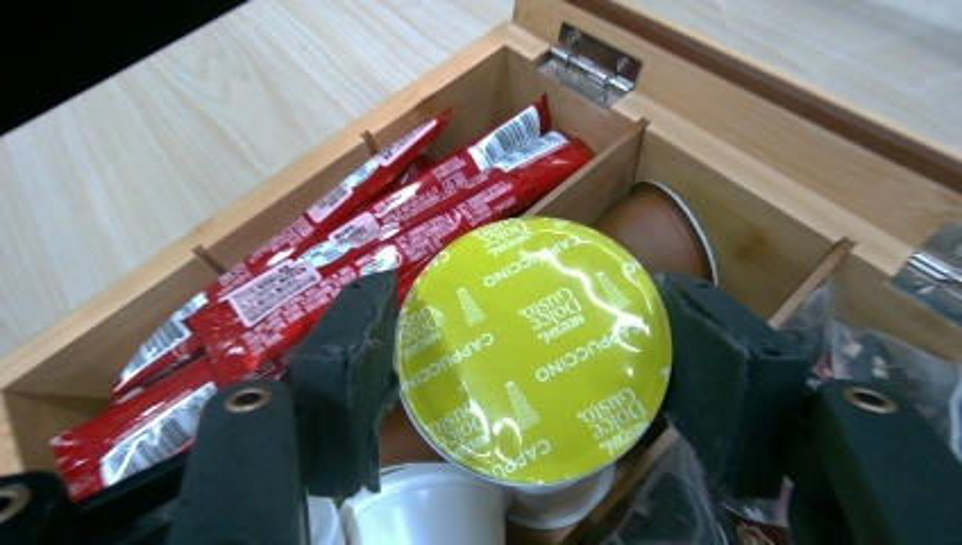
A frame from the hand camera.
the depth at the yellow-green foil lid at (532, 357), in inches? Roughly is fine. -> 3
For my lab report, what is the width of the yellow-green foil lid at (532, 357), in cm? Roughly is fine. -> 5
